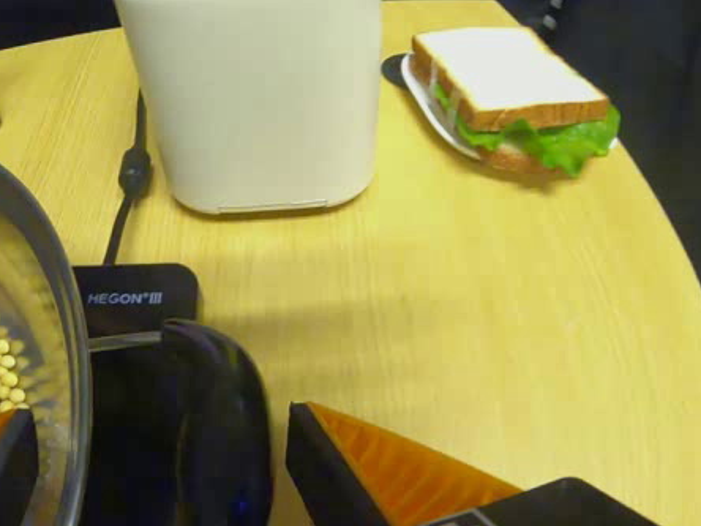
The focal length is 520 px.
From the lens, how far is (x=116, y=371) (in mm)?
177

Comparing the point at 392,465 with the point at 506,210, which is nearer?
the point at 392,465

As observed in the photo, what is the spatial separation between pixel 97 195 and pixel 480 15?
0.418 meters

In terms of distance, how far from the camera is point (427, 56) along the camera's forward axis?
332mm

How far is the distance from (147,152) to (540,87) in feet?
0.875

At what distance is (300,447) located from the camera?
0.463ft

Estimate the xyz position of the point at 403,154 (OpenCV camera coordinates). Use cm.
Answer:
(3.7, -7.8, 32.8)

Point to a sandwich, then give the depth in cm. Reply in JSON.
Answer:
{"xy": [517, 98], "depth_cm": 28.4}

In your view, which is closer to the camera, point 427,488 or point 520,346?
point 427,488

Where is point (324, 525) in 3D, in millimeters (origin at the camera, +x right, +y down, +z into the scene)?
(1, 76, 116)

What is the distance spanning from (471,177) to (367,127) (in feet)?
0.318

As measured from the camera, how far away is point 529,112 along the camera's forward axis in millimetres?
283

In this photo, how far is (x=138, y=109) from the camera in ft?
1.136

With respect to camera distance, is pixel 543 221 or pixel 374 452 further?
pixel 543 221

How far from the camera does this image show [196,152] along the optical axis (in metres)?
0.242

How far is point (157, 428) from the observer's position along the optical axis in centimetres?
16.7

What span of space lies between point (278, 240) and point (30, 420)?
0.614 ft

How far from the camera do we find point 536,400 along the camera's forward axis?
0.772 feet
